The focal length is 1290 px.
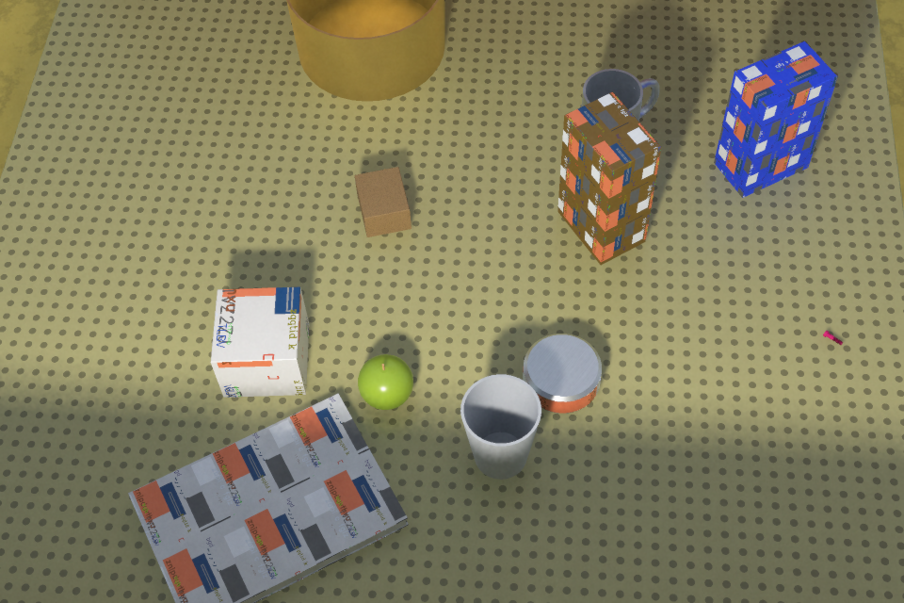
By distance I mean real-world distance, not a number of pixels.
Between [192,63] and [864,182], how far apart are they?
867 mm

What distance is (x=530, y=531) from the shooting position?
4.377 ft

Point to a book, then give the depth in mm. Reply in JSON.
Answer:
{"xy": [268, 509], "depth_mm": 1336}

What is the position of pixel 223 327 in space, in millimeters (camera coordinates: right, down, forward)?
(-245, 28, 1384)

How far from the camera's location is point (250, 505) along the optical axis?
1339 mm

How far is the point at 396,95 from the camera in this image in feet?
5.429

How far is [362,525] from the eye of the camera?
1.324 m

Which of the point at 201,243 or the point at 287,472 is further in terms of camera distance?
the point at 201,243

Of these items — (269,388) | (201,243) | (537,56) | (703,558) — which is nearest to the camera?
(703,558)

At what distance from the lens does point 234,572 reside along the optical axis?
130.1 centimetres

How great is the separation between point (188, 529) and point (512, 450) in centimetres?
34.4

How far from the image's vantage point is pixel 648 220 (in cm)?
148.7

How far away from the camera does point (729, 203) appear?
1.550 metres

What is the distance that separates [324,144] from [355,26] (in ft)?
0.654

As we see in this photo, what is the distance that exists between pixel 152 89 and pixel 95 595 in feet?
2.233

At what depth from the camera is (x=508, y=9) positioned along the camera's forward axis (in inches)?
68.23

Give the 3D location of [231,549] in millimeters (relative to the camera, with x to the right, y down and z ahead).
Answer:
(-225, 252, 1314)

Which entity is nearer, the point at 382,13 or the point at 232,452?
the point at 232,452
